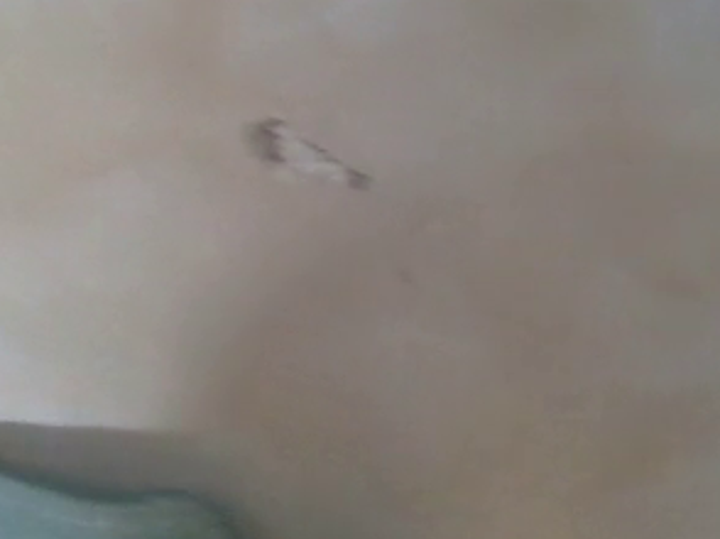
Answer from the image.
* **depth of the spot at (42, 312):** 9.4 cm
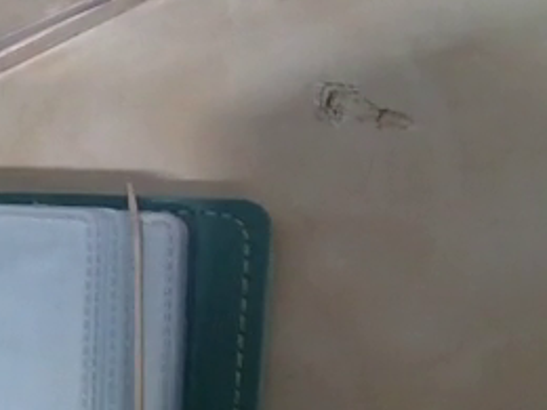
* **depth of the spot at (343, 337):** 13.7 cm
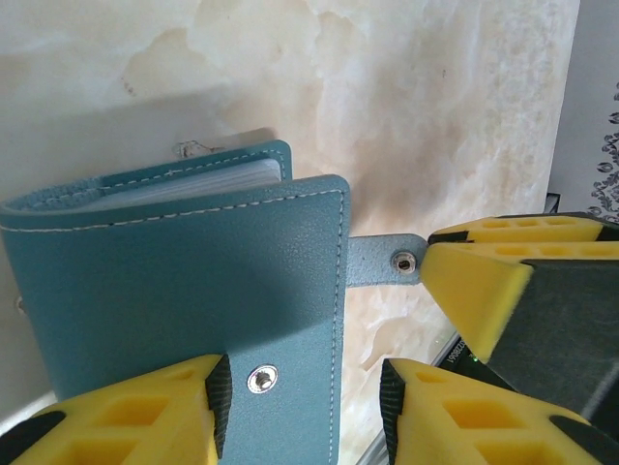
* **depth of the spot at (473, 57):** 22.0 cm
